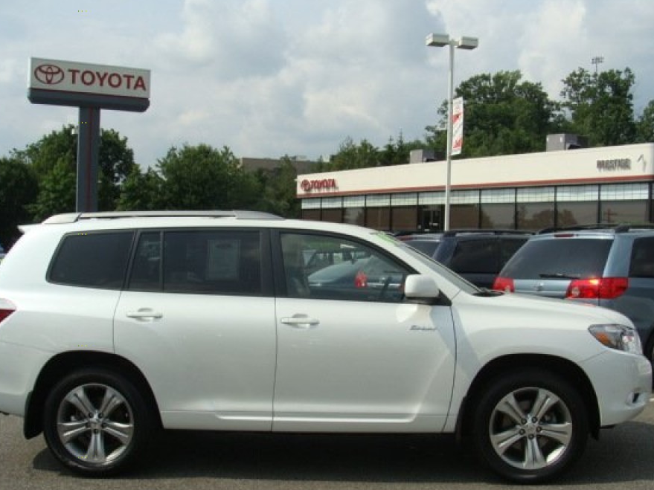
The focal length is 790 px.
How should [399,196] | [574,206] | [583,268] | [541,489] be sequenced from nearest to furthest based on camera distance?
[541,489], [583,268], [574,206], [399,196]

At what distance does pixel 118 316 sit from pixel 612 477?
360 cm

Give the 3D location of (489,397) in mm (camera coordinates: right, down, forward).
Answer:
(1091, 1022, 5296)

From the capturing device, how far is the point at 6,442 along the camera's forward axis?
6.34m

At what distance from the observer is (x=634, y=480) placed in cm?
546

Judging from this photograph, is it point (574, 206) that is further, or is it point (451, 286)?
point (574, 206)

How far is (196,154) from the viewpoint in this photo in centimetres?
5787

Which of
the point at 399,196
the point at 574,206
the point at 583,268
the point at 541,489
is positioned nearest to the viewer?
the point at 541,489

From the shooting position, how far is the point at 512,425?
5355 millimetres

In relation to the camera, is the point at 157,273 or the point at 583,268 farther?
the point at 583,268

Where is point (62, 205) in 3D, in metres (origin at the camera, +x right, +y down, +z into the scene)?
(-20.52, -3.06, 60.98)

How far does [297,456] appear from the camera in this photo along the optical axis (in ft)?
19.8

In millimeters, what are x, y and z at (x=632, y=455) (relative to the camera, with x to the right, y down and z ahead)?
(2360, 1626, 6122)

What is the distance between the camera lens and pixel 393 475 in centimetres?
555

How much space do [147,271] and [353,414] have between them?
1.75 metres

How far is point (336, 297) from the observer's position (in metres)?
5.38

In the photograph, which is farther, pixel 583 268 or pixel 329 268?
pixel 583 268

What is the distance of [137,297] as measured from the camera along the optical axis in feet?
17.8

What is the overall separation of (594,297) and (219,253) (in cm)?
482

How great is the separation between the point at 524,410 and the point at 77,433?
3051 millimetres

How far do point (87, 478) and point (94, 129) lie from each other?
21509 mm

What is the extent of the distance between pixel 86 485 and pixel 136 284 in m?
1.39

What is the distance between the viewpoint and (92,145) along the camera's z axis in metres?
24.9
